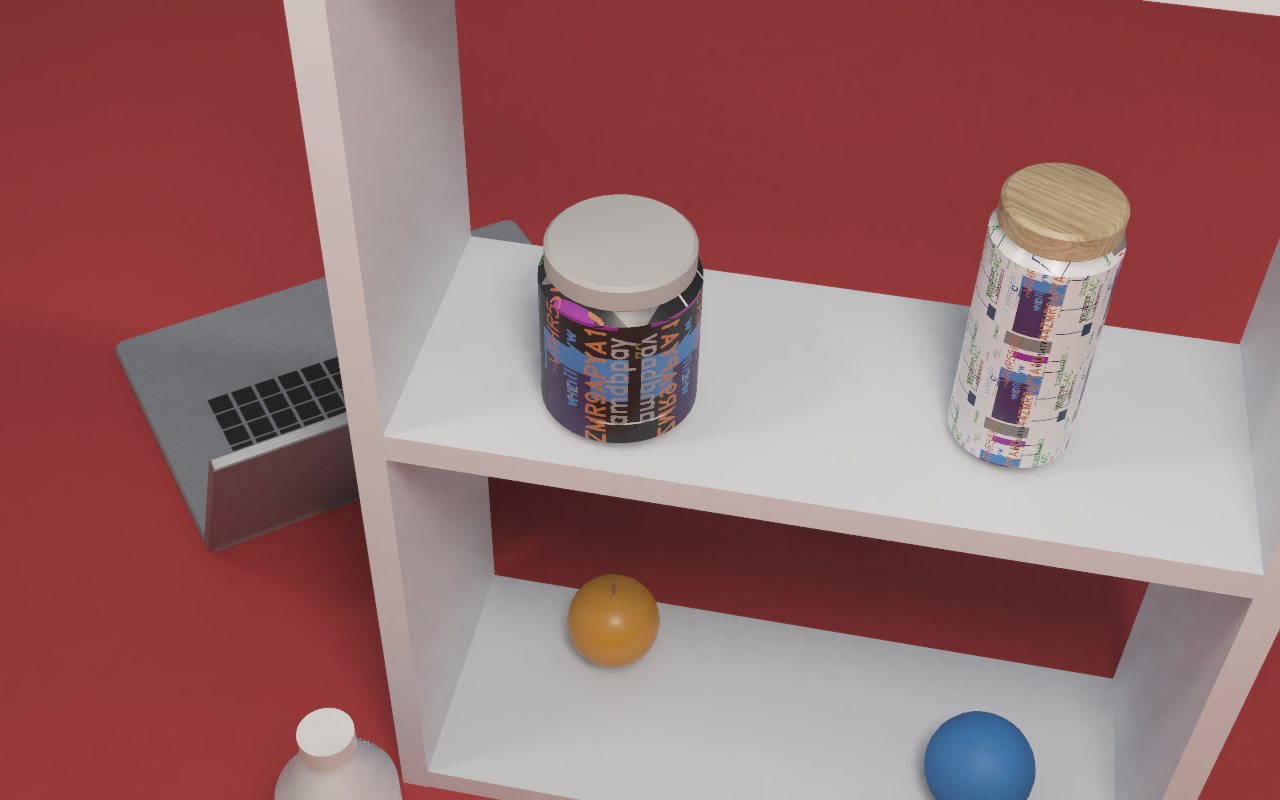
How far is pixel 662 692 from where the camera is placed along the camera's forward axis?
41.55 inches

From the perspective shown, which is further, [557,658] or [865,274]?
[865,274]

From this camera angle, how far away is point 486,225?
4.694ft

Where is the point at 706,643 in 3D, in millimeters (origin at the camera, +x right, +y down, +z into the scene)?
(45, 164, 1085)

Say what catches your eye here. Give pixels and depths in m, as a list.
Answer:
- jar (1037, 313): 0.715 m

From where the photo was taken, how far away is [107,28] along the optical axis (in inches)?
65.00

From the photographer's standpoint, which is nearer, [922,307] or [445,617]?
[922,307]

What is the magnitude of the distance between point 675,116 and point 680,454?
2.694 ft

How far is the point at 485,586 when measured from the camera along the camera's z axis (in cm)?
109.9

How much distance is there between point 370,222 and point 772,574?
518mm

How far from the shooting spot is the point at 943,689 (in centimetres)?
106.1

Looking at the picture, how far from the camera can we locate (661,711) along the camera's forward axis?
3.428 feet

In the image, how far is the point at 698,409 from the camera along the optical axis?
81.6 centimetres

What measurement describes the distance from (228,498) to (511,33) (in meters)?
0.783

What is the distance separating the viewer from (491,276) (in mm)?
888

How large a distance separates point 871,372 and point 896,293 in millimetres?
551

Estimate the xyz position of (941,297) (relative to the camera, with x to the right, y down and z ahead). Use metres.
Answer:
(0.257, -0.087, 1.372)

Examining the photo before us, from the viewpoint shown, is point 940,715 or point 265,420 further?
point 265,420
